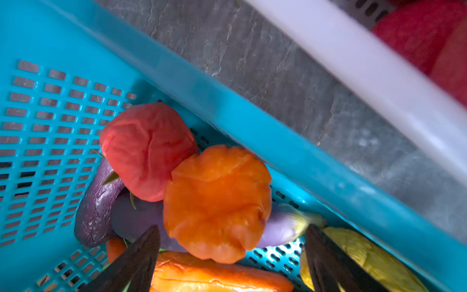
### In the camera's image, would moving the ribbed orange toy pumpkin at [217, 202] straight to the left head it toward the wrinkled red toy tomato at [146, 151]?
yes

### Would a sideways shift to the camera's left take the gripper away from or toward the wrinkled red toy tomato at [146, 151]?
toward

